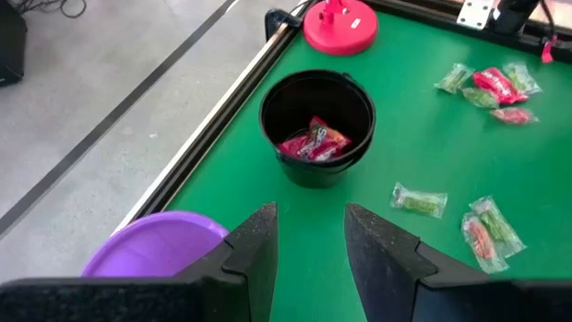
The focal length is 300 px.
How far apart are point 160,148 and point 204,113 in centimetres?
29.0

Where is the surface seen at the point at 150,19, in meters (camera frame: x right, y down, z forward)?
(-0.928, -0.969, 2.039)

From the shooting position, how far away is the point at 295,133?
489 millimetres

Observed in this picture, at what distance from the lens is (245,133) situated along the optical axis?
506 millimetres

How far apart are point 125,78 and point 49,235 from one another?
95.3 cm

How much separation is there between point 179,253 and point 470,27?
644 millimetres

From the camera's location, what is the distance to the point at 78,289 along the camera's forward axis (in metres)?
0.034

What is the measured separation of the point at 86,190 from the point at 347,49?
143.0 cm

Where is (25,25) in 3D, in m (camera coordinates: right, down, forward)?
(-1.811, -0.943, 2.059)

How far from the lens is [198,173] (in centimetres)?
47.4

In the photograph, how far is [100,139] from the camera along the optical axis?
62.07 inches

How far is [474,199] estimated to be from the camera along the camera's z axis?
1.395ft

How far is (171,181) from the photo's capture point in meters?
0.457

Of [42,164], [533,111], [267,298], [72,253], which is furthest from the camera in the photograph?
[42,164]

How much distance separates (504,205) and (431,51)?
314 millimetres

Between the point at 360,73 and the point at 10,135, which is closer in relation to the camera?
the point at 360,73

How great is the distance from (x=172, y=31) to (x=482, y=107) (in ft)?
6.483

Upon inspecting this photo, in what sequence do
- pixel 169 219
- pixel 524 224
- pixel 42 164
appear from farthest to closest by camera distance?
1. pixel 42 164
2. pixel 524 224
3. pixel 169 219

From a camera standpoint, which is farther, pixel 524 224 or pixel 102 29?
pixel 102 29

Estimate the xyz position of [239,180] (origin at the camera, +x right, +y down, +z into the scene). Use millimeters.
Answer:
(-72, 30, 465)

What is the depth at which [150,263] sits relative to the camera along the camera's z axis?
341mm

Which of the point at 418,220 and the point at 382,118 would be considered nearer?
the point at 418,220

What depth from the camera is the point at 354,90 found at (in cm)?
40.1
